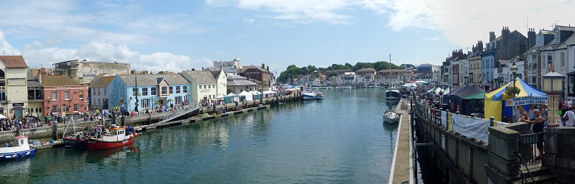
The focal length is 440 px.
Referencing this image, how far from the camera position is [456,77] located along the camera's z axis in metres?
74.8

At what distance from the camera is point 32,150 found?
34906 millimetres

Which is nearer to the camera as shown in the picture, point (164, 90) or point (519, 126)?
point (519, 126)

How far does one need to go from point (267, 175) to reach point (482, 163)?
599 inches

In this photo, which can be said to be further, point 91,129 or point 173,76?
point 173,76

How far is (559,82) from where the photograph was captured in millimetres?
25859

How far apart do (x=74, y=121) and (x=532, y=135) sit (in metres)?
43.3

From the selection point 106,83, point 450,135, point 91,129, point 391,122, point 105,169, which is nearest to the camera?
point 450,135

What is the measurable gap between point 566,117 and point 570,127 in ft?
12.9

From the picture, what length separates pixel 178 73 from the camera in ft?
256

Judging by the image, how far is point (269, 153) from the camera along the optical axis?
117 feet

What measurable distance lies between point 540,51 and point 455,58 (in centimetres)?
4445

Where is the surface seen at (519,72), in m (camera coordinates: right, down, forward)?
(23.76, -2.00, 44.88)

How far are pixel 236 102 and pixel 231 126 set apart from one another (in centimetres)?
2311

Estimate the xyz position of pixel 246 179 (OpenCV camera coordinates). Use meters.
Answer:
(-2.55, 5.44, 27.25)

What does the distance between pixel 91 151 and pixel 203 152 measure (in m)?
9.61

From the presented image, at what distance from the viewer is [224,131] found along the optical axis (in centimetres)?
5044

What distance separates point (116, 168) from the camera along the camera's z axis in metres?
31.6

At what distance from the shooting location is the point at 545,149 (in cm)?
1262

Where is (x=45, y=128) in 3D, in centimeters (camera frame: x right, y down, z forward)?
(-2319, 349, 4194)

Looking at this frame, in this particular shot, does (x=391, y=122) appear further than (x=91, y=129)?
Yes

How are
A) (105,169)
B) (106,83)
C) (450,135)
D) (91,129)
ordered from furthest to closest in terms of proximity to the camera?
(106,83)
(91,129)
(105,169)
(450,135)

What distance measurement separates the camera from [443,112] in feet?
73.9
